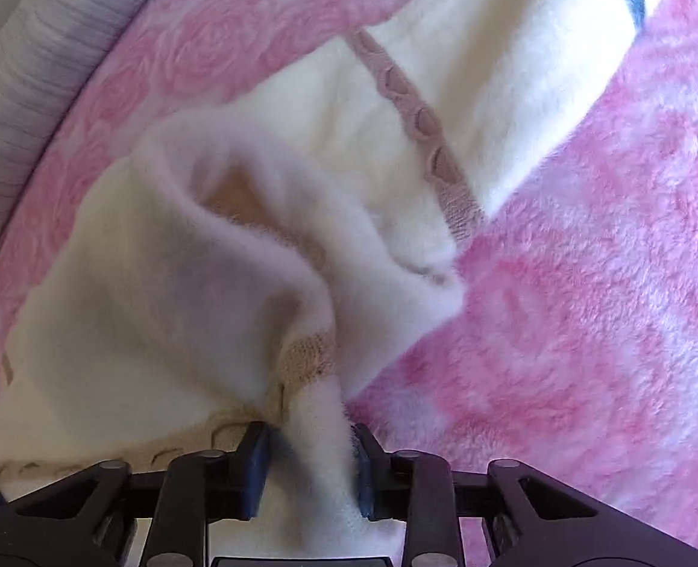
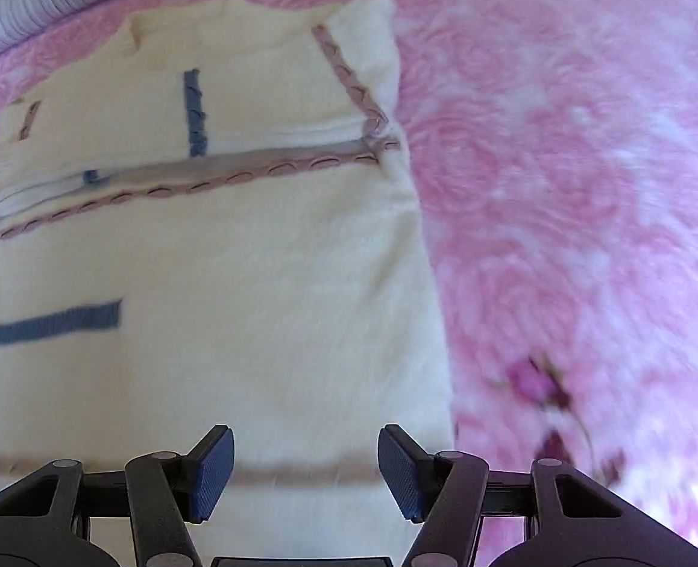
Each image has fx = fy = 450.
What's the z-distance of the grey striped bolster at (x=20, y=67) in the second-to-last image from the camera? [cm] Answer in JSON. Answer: {"result_cm": 38.2}
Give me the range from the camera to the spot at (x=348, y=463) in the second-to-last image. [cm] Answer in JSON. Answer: {"result_cm": 10.6}
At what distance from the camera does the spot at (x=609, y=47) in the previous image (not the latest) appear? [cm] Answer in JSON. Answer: {"result_cm": 16.4}
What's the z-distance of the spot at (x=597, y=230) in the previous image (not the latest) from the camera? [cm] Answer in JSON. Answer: {"result_cm": 15.4}
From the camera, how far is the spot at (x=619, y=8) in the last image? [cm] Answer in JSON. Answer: {"result_cm": 44.4}
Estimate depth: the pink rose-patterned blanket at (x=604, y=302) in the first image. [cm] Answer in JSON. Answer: {"result_cm": 14.7}
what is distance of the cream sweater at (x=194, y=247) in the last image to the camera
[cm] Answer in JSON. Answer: {"result_cm": 30.5}
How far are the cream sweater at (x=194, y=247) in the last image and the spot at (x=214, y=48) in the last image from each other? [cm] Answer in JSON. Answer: {"result_cm": 24.7}
